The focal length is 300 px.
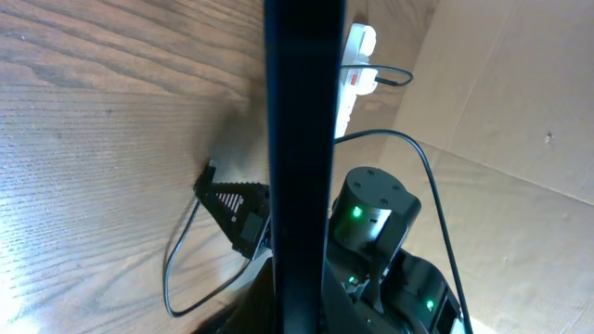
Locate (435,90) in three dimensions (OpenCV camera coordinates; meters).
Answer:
(0.382, -0.217, 0.841)

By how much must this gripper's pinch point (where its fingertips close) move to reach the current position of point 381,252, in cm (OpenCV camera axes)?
(7.3, 4.1, 16.8)

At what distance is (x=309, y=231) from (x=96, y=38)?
0.788 feet

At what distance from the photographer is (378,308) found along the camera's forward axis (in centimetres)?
26.7

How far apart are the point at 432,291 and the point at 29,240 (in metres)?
0.348

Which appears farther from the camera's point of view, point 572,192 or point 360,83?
point 572,192

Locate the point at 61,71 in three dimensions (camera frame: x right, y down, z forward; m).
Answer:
(-0.165, -0.067, 0.207)

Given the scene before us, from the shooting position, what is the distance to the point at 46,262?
25.1 cm

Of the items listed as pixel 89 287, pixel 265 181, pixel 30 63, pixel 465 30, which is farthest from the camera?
pixel 465 30

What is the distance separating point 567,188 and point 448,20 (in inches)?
19.95

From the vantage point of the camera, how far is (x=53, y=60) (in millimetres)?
201

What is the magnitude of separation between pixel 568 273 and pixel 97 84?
98.1 cm

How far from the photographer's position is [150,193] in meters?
0.309

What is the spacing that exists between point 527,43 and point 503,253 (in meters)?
0.528

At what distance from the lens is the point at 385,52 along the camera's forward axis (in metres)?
0.661

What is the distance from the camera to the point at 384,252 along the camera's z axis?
262mm

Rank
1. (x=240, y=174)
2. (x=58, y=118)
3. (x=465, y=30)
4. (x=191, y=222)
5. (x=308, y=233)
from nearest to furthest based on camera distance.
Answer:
(x=308, y=233), (x=58, y=118), (x=191, y=222), (x=240, y=174), (x=465, y=30)

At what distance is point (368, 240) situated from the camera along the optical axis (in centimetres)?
26.4

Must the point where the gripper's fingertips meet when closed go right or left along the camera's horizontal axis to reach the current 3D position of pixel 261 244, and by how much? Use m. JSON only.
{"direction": "left", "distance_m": 0.037}

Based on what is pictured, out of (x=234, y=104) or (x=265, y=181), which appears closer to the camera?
(x=234, y=104)

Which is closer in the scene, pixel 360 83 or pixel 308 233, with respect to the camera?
pixel 308 233

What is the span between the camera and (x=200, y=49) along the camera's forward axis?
288 mm

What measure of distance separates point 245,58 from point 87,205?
0.213m

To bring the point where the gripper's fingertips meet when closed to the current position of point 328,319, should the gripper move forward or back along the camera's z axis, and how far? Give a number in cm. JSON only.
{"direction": "back", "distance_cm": 3.5}

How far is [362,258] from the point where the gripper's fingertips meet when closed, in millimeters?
195

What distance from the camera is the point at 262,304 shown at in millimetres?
66

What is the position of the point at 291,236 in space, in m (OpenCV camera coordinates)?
(-0.001, 0.014, 0.061)
